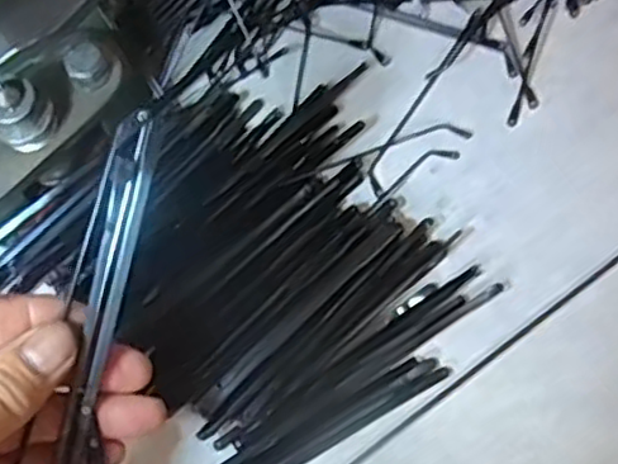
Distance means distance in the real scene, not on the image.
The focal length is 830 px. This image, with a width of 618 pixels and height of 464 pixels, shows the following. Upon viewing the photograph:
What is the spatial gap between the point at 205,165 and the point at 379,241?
0.072m

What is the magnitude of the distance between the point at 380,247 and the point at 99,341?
0.384 ft

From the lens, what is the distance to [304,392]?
0.296m

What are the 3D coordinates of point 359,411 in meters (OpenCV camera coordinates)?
(0.018, 0.064, 0.297)

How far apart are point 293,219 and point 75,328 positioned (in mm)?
101

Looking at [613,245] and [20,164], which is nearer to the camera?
[20,164]

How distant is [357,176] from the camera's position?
0.319m

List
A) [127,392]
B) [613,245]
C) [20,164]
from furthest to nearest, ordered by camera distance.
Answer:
[613,245], [20,164], [127,392]

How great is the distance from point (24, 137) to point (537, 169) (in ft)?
0.625

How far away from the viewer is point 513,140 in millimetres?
328

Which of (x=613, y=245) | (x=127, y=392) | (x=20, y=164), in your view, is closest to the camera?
(x=127, y=392)

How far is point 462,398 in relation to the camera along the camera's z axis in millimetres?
301

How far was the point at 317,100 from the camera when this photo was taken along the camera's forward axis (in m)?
0.331

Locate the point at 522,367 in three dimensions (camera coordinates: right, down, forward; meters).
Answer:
(0.077, 0.049, 0.306)

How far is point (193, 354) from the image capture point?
29.6 cm

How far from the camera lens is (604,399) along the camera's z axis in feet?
0.995

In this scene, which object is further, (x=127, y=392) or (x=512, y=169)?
(x=512, y=169)

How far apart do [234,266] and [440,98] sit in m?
0.105

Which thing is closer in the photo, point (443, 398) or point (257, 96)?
point (443, 398)

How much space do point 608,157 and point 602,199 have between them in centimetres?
1.7

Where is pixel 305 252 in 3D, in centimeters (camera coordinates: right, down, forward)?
(-0.2, 0.8, 30.7)

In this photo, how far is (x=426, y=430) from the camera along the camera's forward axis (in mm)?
296

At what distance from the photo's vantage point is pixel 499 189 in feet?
1.059
